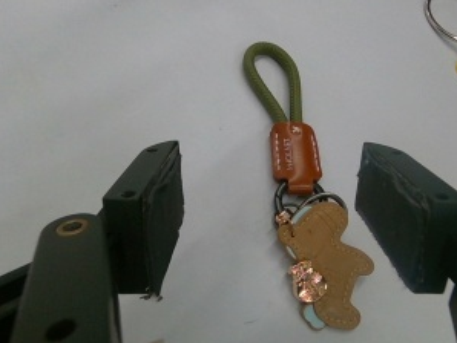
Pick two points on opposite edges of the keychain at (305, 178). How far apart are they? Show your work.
Physical size ≈ 16.7 cm
Opposite edges: (269, 43), (346, 328)
Size in pixels = √((346 − 269)² + (328 − 43)²) = 295 px
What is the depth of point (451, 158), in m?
0.211
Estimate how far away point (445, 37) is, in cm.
26.8
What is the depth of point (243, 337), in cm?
13.9
